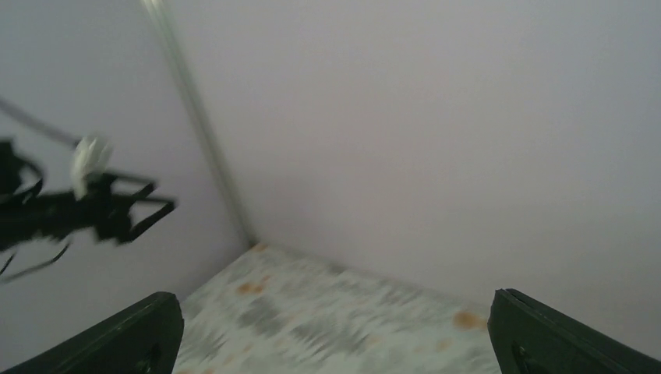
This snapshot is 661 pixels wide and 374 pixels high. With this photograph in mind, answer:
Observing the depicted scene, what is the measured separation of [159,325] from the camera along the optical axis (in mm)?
86

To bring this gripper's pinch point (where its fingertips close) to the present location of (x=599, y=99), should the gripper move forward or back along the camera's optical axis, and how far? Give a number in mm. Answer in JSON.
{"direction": "forward", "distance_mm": 255}

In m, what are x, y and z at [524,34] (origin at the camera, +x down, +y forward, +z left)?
(-0.170, 0.363, -0.210)

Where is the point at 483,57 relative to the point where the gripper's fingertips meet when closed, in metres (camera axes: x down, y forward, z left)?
(-0.193, 0.304, -0.180)

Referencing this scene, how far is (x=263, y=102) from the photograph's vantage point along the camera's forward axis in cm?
68.3

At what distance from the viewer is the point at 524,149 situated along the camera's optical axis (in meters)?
0.421

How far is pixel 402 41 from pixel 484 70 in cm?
11.5

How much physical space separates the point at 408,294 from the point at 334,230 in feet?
0.670

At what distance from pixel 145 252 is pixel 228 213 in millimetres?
233

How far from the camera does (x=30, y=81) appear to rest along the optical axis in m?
0.593

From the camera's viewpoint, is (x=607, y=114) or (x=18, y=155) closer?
(x=607, y=114)

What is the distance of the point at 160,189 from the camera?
0.790 metres

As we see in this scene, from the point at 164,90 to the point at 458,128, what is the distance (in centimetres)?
66.1

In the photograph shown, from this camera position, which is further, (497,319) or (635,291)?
(635,291)

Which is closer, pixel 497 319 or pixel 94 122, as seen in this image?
pixel 497 319

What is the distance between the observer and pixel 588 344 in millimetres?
62

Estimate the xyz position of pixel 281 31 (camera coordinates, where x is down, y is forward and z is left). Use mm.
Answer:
(-270, 567, 85)

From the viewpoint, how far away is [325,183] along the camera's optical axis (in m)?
0.687

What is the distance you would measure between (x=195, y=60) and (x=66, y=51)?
23.3 centimetres

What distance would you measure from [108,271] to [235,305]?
283 millimetres

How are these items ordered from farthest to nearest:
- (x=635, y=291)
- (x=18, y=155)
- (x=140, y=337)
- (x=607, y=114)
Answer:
(x=635, y=291)
(x=18, y=155)
(x=607, y=114)
(x=140, y=337)

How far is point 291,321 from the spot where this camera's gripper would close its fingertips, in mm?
621

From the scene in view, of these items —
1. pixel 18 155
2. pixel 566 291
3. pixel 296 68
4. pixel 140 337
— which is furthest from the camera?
pixel 296 68

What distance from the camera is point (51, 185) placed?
24.80 inches

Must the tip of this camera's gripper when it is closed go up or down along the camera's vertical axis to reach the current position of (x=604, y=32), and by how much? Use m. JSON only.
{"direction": "up", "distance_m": 0.188}

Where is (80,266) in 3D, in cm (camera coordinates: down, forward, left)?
(15.6, 68.0, 51.6)

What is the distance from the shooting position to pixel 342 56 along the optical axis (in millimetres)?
518
